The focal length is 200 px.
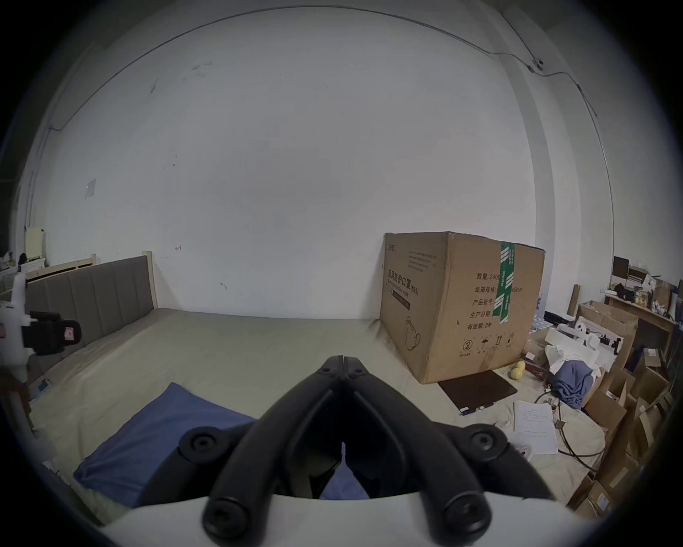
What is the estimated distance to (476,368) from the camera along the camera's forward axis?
59.1 cm

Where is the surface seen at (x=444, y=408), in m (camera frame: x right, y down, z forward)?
(0.298, 0.388, 0.454)

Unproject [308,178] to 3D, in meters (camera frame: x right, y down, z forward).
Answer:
(-0.176, -0.513, 1.009)

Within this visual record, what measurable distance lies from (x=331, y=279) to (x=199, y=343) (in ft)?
2.45

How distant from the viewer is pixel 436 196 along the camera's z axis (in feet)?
3.55

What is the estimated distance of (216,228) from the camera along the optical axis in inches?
39.46

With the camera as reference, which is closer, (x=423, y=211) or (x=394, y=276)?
(x=394, y=276)

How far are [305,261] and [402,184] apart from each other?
0.70 metres

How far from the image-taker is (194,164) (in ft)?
2.97

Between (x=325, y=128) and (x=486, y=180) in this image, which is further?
(x=486, y=180)

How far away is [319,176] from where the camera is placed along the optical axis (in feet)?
3.32

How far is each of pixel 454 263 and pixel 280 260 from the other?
86.1cm

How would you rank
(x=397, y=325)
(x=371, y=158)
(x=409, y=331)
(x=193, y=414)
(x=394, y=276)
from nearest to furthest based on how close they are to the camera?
(x=193, y=414)
(x=409, y=331)
(x=397, y=325)
(x=394, y=276)
(x=371, y=158)

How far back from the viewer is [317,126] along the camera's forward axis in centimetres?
95.2

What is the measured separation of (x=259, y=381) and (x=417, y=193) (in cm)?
119.3

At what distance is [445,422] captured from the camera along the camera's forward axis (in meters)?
0.40

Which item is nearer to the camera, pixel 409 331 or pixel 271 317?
pixel 409 331

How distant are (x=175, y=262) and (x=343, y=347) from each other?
3.718ft

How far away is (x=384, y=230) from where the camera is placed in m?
1.10

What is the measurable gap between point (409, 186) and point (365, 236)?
0.40 m

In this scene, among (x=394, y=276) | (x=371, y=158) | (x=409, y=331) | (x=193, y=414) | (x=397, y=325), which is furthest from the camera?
(x=371, y=158)

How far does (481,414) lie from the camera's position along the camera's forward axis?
1.301ft

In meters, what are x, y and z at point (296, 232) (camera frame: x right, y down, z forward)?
(-0.238, -0.223, 1.056)
